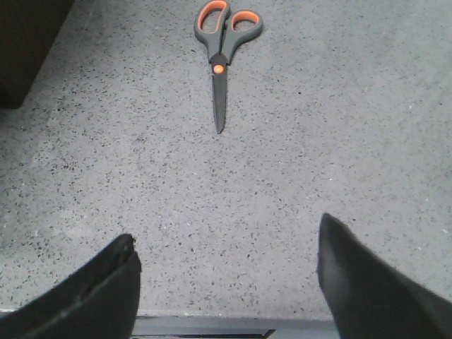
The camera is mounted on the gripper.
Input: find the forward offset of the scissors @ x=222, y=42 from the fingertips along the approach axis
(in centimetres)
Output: The scissors @ x=222, y=42: 31.4 cm.
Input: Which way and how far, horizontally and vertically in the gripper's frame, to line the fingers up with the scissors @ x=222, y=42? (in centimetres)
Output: You'd move 0.7 cm left and 5.8 cm up.
